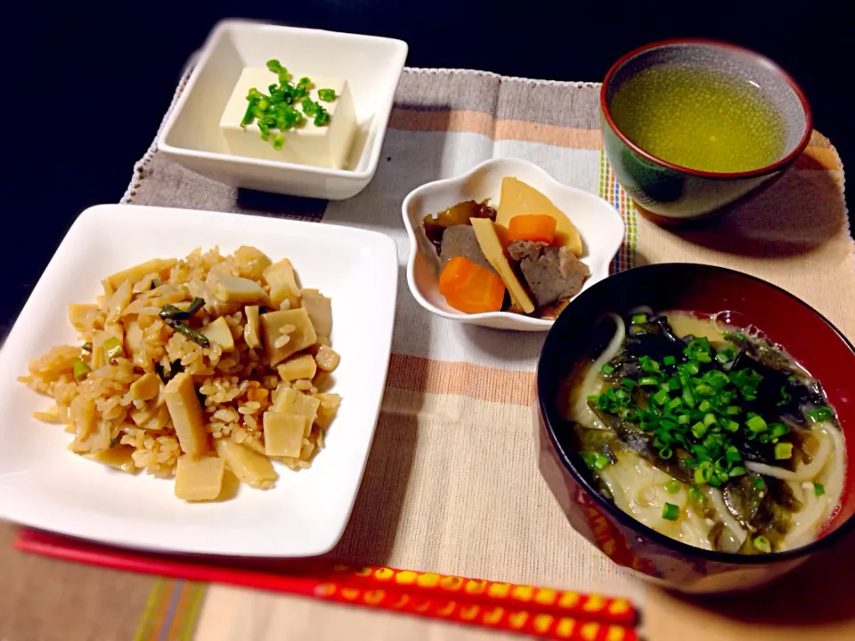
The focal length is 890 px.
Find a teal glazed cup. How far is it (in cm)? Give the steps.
Position in the image: (683, 182)
Edges: (619, 182), (788, 77)
Size in pixels = √((788 − 619)² + (182 − 77)²) = 199 px
Physical size ≈ 9.2 cm
Depth = focal length × physical size / size in pixels = 890 × 9.2 / 199 = 41.1 cm
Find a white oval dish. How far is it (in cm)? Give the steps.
Position in the image: (489, 187)
Edges: (411, 246), (621, 217)
Size in pixels = √((621 − 411)² + (246 − 217)²) = 212 px
Physical size ≈ 9.8 cm
Depth = focal length × physical size / size in pixels = 890 × 9.8 / 212 = 41.1 cm
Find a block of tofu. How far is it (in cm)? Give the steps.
Position in the image: (297, 138)
Edges: (223, 115), (355, 131)
Size in pixels = √((355 − 223)² + (131 − 115)²) = 133 px
Physical size ≈ 6.6 cm
Depth = focal length × physical size / size in pixels = 890 × 6.6 / 133 = 44.2 cm
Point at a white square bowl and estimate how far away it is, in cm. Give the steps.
Position in the image: (295, 53)
Edges: (165, 125), (396, 85)
Size in pixels = √((396 − 165)² + (125 − 85)²) = 234 px
Physical size ≈ 12.4 cm
Depth = focal length × physical size / size in pixels = 890 × 12.4 / 234 = 47.2 cm
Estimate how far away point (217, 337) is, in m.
0.364
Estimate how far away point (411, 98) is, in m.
0.499
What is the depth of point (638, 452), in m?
0.324
